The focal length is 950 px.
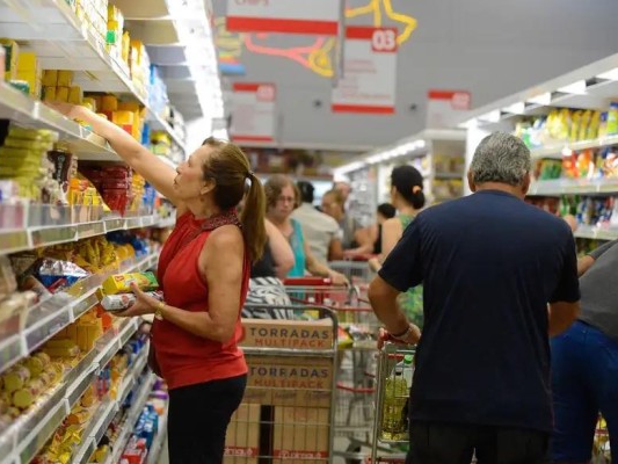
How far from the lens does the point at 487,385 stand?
2739 millimetres

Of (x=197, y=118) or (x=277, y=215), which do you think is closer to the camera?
(x=277, y=215)

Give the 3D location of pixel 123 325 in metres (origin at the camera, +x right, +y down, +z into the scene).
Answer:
(-0.84, 0.42, 4.32)

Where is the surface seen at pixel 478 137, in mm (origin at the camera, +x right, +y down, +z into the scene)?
(1618, -903, 9129)

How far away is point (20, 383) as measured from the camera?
96.3 inches

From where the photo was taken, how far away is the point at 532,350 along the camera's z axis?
278cm

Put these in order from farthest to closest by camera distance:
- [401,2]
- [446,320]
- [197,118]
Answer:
1. [401,2]
2. [197,118]
3. [446,320]

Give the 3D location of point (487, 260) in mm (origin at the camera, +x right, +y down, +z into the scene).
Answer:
(513, 82, 2747)

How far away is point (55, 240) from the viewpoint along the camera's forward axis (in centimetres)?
245

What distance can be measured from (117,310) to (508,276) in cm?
120

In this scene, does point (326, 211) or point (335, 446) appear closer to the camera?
point (335, 446)

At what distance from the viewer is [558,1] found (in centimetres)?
1689

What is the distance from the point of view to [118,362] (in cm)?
458

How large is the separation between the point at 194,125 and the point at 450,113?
8193 mm

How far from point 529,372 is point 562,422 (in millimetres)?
1314

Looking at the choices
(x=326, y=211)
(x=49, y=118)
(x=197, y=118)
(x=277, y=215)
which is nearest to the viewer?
(x=49, y=118)

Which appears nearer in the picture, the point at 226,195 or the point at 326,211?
the point at 226,195

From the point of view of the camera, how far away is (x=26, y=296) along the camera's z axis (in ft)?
7.31

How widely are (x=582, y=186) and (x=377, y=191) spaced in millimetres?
8725

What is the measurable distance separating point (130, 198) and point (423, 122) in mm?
13777

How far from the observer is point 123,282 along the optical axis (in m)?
3.10

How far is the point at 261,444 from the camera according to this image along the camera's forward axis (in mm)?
4333

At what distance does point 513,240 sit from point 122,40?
2.11 meters
